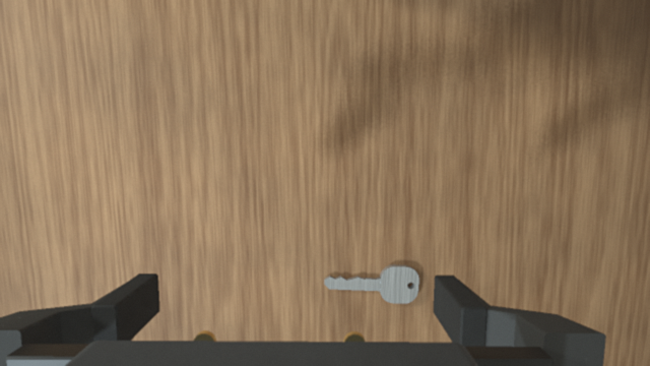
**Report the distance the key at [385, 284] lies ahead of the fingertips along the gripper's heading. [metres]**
0.065 metres

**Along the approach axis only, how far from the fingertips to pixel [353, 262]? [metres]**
0.068 metres

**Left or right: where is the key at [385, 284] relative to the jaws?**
right

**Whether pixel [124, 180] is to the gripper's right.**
no

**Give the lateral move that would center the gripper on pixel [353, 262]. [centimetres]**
right 2.7 centimetres

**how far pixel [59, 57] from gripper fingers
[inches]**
6.9 inches

